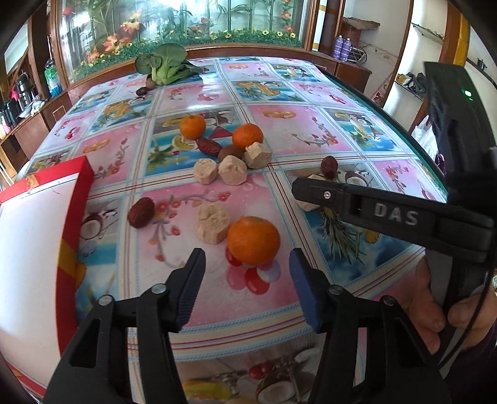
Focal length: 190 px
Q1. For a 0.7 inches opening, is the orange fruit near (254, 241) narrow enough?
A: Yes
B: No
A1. B: No

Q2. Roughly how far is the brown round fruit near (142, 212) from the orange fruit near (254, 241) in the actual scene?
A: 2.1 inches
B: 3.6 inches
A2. B: 3.6 inches

